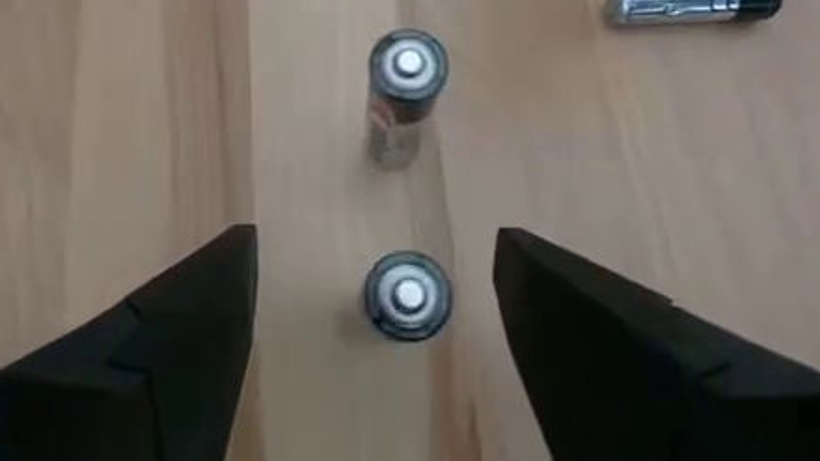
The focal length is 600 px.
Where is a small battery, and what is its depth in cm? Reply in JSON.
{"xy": [405, 290], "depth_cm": 9.1}
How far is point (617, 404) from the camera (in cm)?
7.0
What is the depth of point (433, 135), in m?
0.150
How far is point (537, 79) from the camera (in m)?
0.155
